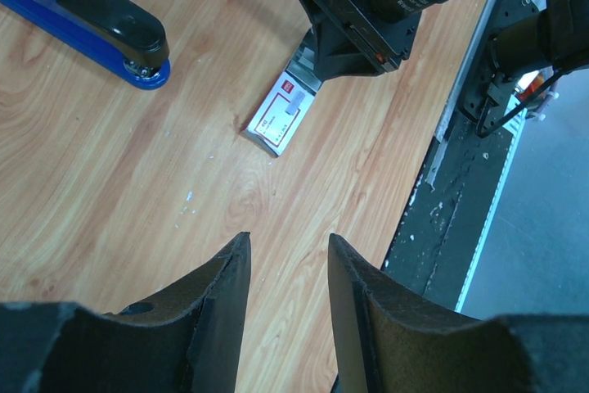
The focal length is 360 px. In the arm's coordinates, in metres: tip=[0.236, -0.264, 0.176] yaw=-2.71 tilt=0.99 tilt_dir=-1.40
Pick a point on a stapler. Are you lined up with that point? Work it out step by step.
Stapler: pixel (108, 29)
Spot straight below the gripper: (216, 227)
Error right in the picture ≈ -0.083 m
Error up in the picture ≈ 0.126 m
Picture right, in the arm's axes = (cos(yaw), sin(yaw)) = (cos(-2.71), sin(-2.71)) = (-0.908, -0.418)
Picture up, in the arm's axes = (-sin(yaw), cos(yaw)) = (0.418, -0.908)
Move = error right × picture right + error up × picture up = -0.083 × (-0.908, -0.418) + 0.126 × (0.418, -0.908) = (0.128, -0.080) m
Target = tip + move = (0.236, -0.264) + (0.128, -0.080) = (0.364, -0.344) m
Length of the move = √(0.128² + (-0.080)²) = 0.151 m
Lined up (within 0.02 m)? 0.151 ≥ 0.02, so no
